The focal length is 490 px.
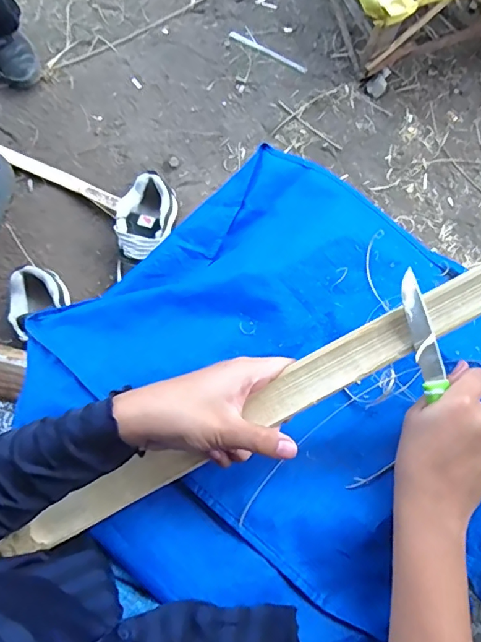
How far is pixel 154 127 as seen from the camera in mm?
1209

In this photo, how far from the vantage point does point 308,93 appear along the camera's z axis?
1.225 metres

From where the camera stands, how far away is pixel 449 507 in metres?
0.328

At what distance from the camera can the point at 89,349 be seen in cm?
46.2

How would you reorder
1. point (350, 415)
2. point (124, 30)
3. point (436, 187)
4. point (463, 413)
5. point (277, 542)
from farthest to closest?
point (124, 30) → point (436, 187) → point (350, 415) → point (277, 542) → point (463, 413)

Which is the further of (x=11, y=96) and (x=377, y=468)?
(x=11, y=96)

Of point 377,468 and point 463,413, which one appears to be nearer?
point 463,413

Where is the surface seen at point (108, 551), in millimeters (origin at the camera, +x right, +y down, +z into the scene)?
(-96, 174, 385)

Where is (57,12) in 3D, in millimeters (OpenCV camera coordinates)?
(-441, -762, 1285)

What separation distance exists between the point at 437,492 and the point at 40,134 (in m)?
1.224

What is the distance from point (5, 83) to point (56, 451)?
1.183m

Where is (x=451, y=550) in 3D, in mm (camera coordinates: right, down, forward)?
(147, 159, 321)

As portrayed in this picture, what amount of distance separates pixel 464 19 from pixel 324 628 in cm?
144.0

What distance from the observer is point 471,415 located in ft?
1.086

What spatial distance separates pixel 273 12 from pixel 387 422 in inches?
48.58

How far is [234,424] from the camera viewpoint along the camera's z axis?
329mm

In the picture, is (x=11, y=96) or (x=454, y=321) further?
(x=11, y=96)

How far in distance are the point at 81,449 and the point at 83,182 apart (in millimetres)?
932

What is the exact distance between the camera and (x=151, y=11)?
129.3 centimetres

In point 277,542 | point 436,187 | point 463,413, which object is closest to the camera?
point 463,413

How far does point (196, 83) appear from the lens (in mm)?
1234

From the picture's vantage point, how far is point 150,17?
1288 mm

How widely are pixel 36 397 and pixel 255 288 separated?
0.694 feet
